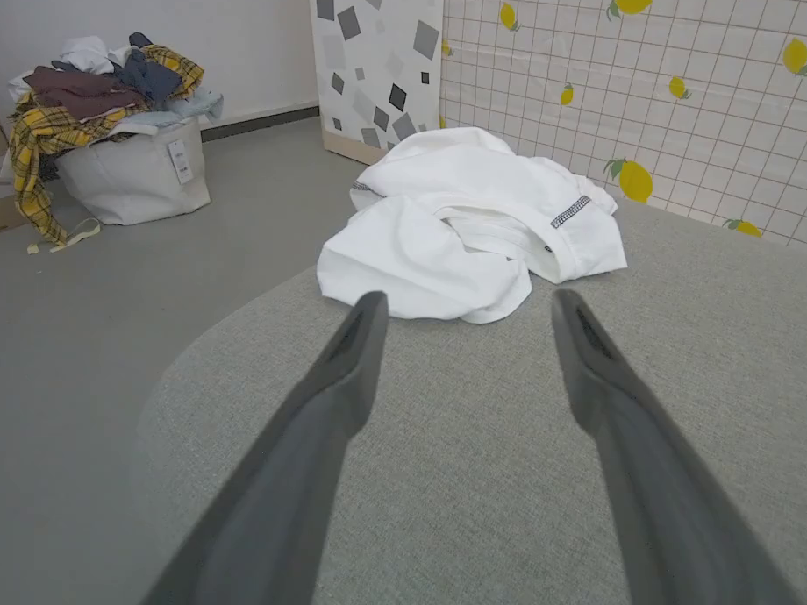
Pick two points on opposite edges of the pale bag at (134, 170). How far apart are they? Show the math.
True size ≈ 22.1 cm
Endpoints: (126, 140), (147, 220)
Size in pixels = √((147 - 126)² + (220 - 140)²) = 83 px
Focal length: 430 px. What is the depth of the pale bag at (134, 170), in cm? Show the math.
Depth = focal length · true size / size in pixels = 430 · 22.1 / 83 = 114.5 cm
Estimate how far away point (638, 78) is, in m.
0.91
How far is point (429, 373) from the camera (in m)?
0.28
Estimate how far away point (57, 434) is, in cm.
65.3
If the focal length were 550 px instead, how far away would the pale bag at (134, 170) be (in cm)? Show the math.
Depth = focal length · true size / size in pixels = 550 · 22.1 / 83 = 146.4 cm
